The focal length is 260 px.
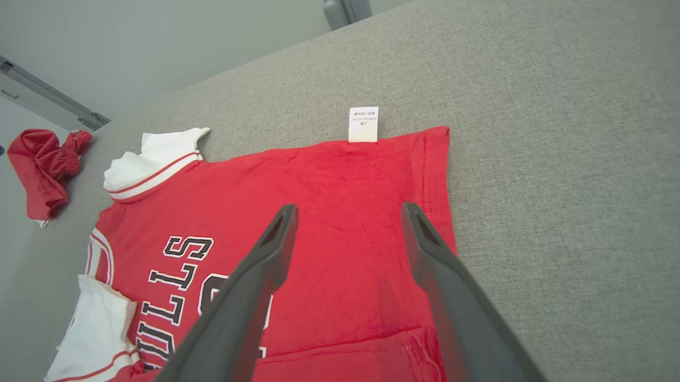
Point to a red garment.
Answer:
(45, 164)

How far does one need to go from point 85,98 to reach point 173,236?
40.97 inches

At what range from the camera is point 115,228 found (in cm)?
33.0

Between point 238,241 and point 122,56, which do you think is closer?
point 238,241

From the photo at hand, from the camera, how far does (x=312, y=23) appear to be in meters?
0.691

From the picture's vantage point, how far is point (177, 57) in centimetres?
77.0

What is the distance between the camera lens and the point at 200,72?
2.697 feet

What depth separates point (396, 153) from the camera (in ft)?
0.732

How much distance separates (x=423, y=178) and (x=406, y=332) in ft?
0.349

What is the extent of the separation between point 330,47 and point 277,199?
22.1cm

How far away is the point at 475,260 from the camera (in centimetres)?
17.7

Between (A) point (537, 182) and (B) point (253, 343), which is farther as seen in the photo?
(A) point (537, 182)

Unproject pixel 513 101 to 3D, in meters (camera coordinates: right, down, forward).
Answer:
(0.145, -0.073, 0.212)

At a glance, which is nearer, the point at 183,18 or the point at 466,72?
the point at 466,72

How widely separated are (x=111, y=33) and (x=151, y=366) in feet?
2.910

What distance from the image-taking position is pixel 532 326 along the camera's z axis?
155 mm

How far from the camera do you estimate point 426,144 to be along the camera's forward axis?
20.5cm

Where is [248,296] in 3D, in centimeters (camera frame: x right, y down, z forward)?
(-2.4, 2.8, 6.8)

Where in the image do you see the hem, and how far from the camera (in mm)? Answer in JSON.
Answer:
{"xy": [435, 175], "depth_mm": 188}
